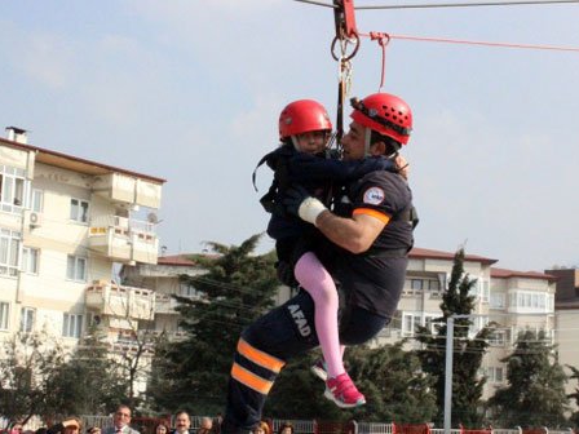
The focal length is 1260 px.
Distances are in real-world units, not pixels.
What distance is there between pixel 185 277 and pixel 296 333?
4343cm

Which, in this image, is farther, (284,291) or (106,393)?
(284,291)

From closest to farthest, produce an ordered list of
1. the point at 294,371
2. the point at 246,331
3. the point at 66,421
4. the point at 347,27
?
the point at 246,331
the point at 347,27
the point at 66,421
the point at 294,371

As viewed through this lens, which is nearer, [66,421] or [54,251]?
[66,421]

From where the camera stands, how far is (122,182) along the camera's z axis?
202ft

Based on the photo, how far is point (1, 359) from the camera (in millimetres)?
49431

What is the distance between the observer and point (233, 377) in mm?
5913

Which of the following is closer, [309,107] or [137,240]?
[309,107]

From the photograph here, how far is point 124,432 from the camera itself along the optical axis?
14520mm

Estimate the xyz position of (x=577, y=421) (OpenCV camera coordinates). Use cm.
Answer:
(1701, 1211, 7414)

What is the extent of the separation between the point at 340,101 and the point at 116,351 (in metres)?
48.3

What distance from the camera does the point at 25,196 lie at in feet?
188

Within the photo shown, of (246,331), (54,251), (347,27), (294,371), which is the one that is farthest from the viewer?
(54,251)

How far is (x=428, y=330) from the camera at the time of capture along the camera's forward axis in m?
63.8

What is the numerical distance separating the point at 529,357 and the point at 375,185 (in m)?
72.0

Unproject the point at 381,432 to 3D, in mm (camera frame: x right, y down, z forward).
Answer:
(2164, 5038, 29401)

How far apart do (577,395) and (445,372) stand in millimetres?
18443

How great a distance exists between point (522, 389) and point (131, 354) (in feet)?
92.0

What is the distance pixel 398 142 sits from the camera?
6.05 meters

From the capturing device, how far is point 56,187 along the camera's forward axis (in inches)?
2371

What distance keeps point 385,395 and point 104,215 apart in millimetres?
20103

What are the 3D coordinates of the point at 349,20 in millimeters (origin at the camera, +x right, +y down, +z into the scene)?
(339, -1112, 7087)

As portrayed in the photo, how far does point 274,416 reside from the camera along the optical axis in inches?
1819
